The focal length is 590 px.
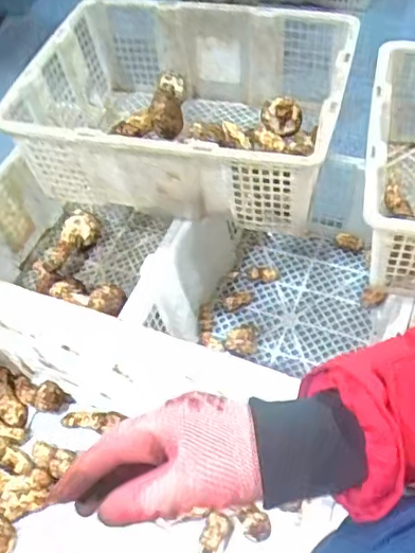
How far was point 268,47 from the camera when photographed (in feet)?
3.18

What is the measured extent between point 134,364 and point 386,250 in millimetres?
323

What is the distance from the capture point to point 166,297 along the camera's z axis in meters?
0.87

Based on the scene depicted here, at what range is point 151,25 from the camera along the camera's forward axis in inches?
39.60

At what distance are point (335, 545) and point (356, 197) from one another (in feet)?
2.43

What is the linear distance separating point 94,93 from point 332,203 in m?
0.46

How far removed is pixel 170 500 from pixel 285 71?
846 mm

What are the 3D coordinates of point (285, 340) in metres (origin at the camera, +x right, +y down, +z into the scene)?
(0.125, 0.103, 0.940)

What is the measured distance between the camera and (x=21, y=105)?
0.92 meters

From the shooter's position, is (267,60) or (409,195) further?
(267,60)

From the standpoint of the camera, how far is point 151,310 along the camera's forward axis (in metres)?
0.84

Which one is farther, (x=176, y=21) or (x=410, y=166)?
(x=176, y=21)

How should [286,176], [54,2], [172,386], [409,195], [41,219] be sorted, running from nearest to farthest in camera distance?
[172,386]
[286,176]
[409,195]
[41,219]
[54,2]

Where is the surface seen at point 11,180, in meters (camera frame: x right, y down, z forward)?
(-0.342, -0.167, 1.058)

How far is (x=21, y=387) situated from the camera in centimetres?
82.1

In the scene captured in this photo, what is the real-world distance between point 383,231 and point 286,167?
16.0 centimetres

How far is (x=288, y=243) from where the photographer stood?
3.441 ft

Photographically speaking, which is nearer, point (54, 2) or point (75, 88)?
point (75, 88)

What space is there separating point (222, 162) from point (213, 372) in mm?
295

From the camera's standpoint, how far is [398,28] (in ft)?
4.85

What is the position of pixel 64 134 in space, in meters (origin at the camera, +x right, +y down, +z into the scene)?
(-0.194, -0.192, 0.819)

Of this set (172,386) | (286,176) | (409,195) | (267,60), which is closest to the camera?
(172,386)

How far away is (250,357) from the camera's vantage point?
904 millimetres
